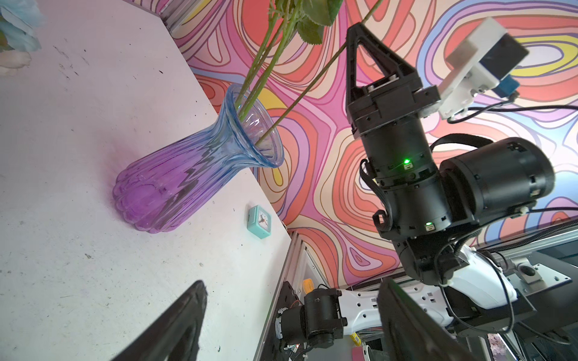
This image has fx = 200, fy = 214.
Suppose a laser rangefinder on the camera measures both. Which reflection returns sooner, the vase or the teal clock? the vase
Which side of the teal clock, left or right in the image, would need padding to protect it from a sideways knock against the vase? left
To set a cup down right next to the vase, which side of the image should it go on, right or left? left
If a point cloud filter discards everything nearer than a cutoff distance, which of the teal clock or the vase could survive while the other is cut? the teal clock
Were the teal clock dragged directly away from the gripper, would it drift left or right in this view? left
